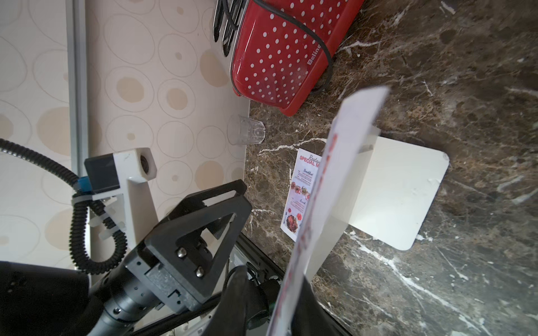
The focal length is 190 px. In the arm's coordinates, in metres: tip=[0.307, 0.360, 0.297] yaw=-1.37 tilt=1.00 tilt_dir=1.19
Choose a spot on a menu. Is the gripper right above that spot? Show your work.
Menu: at (307, 161)
Where the gripper would land: (426, 209)
Offset right in the picture ≈ -0.216 m
Offset up in the picture ≈ 0.070 m
Picture right, in the arm's axes = (cos(yaw), sin(yaw)) = (cos(-1.37), sin(-1.37)) = (0.199, -0.980)
Picture up, in the arm's axes = (-sin(yaw), cos(yaw)) = (0.980, 0.199)
Move = offset right × picture right + offset up × picture up = -0.216 × (0.199, -0.980) + 0.070 × (0.980, 0.199) = (0.026, 0.226) m
Goal = tip + move = (0.307, 0.360) + (0.026, 0.226) = (0.333, 0.586) m
Distance to move = √(0.026² + 0.226²) = 0.227 m
Lined up (within 0.02 m)? 0.227 ≥ 0.02, so no
